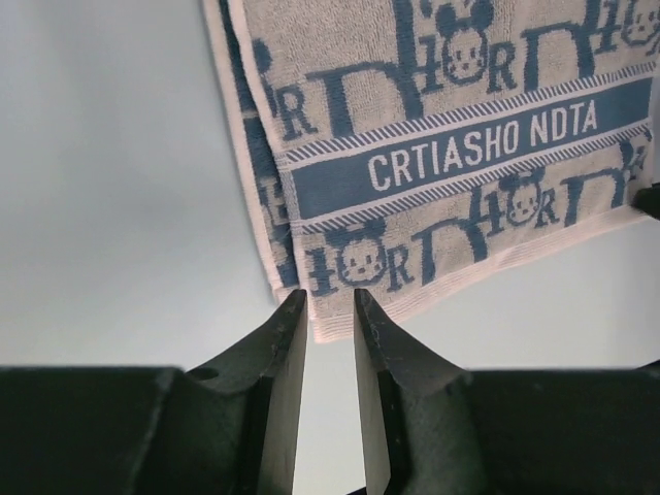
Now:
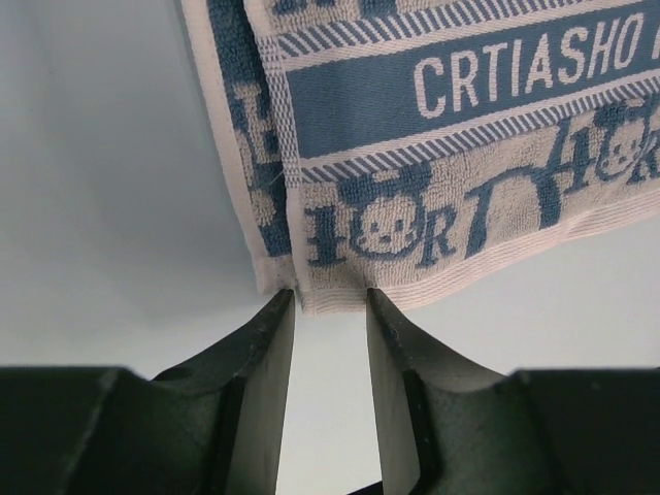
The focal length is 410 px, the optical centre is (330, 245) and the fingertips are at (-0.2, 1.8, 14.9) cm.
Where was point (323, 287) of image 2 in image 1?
[324, 316]
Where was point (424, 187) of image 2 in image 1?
[381, 233]
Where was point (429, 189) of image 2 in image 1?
[385, 234]
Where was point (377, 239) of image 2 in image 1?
[356, 271]
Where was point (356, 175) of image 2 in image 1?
[336, 228]
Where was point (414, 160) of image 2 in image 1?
[373, 216]
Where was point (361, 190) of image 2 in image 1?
[340, 237]
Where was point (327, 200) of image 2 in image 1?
[318, 244]
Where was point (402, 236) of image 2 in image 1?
[372, 267]
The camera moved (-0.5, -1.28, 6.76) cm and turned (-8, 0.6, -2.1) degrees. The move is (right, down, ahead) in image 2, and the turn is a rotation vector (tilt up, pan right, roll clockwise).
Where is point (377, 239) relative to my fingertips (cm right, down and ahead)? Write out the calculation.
In image 1: (356, 271)
Lens distortion: small
Without the rotation = (356, 271) rotated by (8, -0.6, 2.1) degrees = (352, 215)
Disparity in x = 352 - 377 = -25 px
Pixels from centre = 352 - 330 = 22 px
Depth = (focal length * move right - pixels from centre * move ahead) / disparity = (410 * (-0.5) - 22 * 6.76) / (-25) = (-205 - 148.72) / (-25) = -353.72 / (-25) = 14.1 cm
Right of the camera = (x - centre x) * depth / focal length = (377 - 330) * 14.1 / 410 = 1.6 cm
Down from the camera = (y - centre y) * depth / focal length = (239 - 245) * 14.1 / 410 = -0.2 cm
From the fingertips = (right, down, depth) - fingertips = (1.6, -0.2, 14.1) - (-0.2, 1.8, 14.9) = (1.8, -2.0, -0.8) cm
Would the fingertips close on that exact spot? no
